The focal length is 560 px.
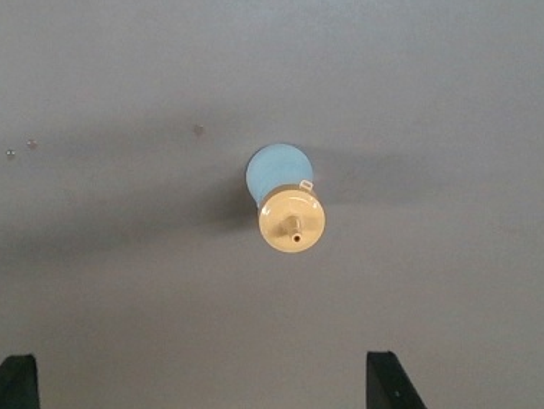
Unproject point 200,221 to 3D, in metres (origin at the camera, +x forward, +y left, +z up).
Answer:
(0.611, 0.078, -0.017)

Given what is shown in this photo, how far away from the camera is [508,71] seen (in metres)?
0.581

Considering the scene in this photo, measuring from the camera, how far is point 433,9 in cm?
55.9

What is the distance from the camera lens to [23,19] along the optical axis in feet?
1.768

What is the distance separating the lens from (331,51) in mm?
566

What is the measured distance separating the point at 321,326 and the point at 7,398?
21.34 inches

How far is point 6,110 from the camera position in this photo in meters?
0.565

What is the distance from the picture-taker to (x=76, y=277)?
62.2cm

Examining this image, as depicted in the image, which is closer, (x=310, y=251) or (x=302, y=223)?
(x=302, y=223)

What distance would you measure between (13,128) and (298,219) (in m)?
0.337

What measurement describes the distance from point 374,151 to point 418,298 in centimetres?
18.0

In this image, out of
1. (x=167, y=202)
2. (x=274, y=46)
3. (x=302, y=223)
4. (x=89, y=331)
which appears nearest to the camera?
(x=302, y=223)

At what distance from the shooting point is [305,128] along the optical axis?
588mm

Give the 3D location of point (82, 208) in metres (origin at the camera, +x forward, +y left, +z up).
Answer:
(0.600, 0.207, -0.004)

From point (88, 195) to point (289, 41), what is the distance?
0.271 meters

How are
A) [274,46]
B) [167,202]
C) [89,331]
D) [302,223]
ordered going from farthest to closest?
[89,331], [167,202], [274,46], [302,223]

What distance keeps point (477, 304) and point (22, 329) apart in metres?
0.522

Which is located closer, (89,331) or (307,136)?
(307,136)

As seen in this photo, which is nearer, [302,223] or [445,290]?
[302,223]

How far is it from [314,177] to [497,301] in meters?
0.258

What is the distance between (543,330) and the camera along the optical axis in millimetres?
672

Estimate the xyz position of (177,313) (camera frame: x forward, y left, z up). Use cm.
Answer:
(64.1, 10.8, -12.3)

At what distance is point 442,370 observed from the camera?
68.1cm
